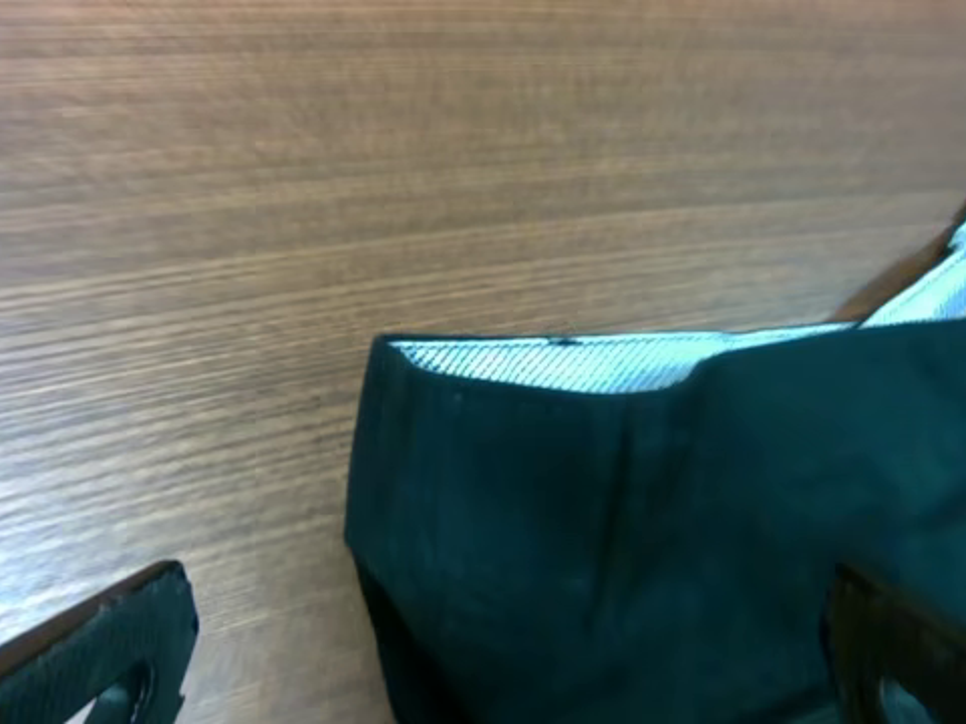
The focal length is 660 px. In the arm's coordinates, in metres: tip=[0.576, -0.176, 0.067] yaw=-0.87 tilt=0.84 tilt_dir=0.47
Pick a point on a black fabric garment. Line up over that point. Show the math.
Black fabric garment: pixel (600, 535)
Going straight down, the gripper lands at: (437, 599)
Gap right in the picture ≈ 0.045 m
Gap up in the picture ≈ 0.017 m
Picture right, in the arm's axes = (cos(yaw), sin(yaw)) = (cos(-0.87), sin(-0.87)) = (0.645, -0.764)
Picture up, in the arm's axes = (-sin(yaw), cos(yaw)) = (0.764, 0.645)
Move = gap right × picture right + gap up × picture up = 0.045 × (0.645, -0.764) + 0.017 × (0.764, 0.645) = (0.042, -0.023) m
Goal = tip + move = (0.576, -0.176) + (0.042, -0.023) = (0.618, -0.199) m
Length of the move = √(0.042² + (-0.023)²) = 0.048 m
Lined up before moving (within 0.02 m)? 0.048 ≥ 0.02, so no
